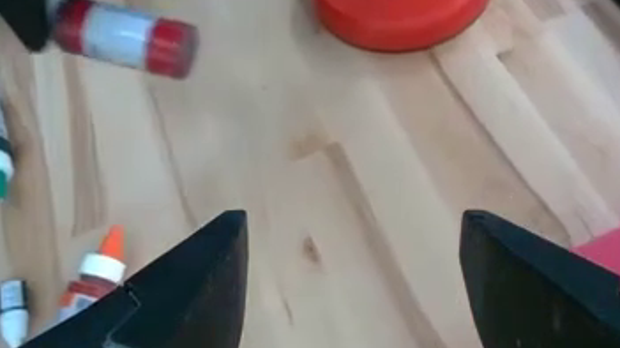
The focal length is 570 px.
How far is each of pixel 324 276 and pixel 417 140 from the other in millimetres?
114

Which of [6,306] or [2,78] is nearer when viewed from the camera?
[6,306]

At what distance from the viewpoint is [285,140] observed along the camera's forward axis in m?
0.425

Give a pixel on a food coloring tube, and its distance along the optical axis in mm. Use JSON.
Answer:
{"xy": [126, 37], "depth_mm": 327}

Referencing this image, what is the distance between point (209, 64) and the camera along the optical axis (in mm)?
473

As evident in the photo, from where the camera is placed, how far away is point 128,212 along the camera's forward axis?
0.427m

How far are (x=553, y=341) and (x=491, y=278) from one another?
2.0 centimetres

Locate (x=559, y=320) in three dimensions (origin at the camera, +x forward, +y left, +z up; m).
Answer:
(0.078, -0.033, -0.020)

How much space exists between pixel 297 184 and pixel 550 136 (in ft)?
0.570

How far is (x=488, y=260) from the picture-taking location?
0.100 meters

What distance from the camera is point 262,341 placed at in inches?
14.33

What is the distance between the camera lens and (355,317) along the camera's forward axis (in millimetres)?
358

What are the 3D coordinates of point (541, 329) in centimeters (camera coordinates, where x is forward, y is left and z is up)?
(8.3, -3.3, -2.2)

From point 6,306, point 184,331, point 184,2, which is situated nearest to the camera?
point 184,331

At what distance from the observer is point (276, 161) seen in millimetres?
419

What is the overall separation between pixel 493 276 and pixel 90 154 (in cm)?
41.6

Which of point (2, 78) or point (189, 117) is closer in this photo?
point (189, 117)

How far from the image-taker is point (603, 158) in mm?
368
